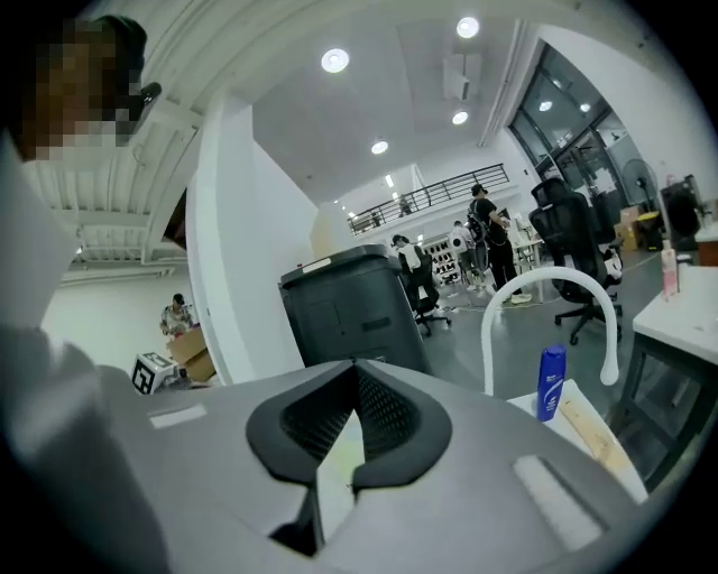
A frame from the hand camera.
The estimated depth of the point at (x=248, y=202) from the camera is 66.5 cm.
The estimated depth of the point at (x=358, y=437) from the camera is 35.7 cm.
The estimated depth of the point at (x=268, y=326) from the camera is 61.2 cm.
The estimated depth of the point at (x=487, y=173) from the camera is 437.2 cm.
